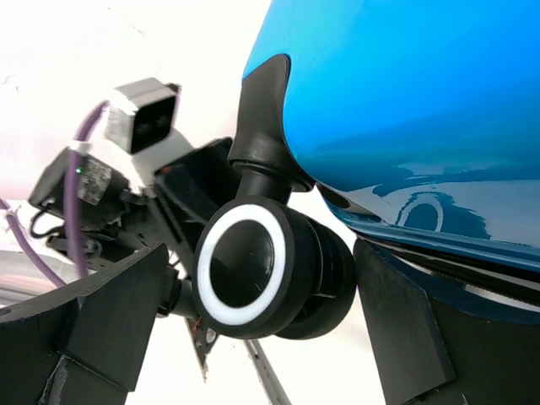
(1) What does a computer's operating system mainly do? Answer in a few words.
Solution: Manages hardware and software
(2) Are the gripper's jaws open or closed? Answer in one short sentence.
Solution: The gripper's jaws are open.
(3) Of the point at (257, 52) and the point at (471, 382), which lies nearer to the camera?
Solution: the point at (471, 382)
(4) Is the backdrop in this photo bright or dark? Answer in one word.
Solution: Bright
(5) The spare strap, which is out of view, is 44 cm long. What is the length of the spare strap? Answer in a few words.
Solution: 44 cm
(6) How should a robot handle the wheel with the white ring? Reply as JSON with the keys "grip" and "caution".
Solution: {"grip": "hold both sides firmly but gently", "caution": "it may spin or swivel when touched"}
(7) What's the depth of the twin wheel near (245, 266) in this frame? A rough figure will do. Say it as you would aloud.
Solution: five inches
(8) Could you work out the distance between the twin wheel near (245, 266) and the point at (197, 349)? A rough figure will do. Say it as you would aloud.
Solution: nineteen inches
